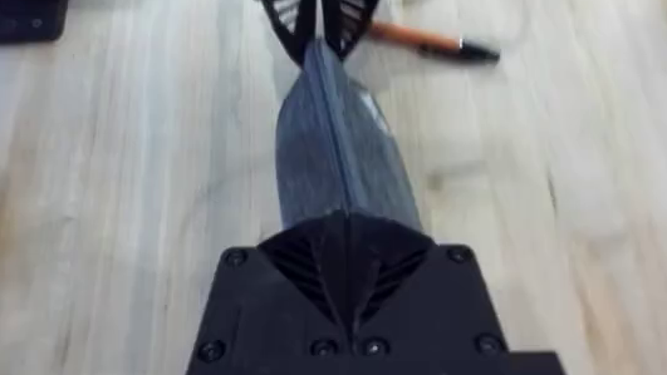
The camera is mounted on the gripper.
Operator: Of the point at (163,327) and the bag @ (338,144), which has the smaller depth?
Robot: The bag @ (338,144).
Operator: What's the 3D distance the point at (662,11) to the bag @ (338,144) (mm)? No need to be exact. Write numbers in words.
Robot: Three hundred forty-one millimetres.
Operator: Are the camera and the orange pen @ (431,42) separated by more than 200 millimetres? Reply YES or NO.
Robot: YES.
Operator: Is the separation between the point at (83,319) and the camera under 430 millimetres? Reply YES or NO.
Robot: YES.
Operator: The point at (165,136) nearer to the lens than the point at (332,23)? Reply YES or NO.
Robot: NO.
